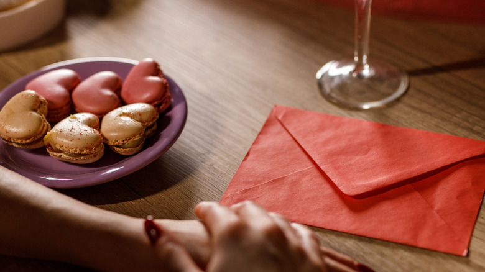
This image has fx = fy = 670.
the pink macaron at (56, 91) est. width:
4.2 cm
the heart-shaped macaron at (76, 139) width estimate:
4.1 cm
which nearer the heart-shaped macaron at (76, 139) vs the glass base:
the heart-shaped macaron
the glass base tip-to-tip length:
7.9 cm
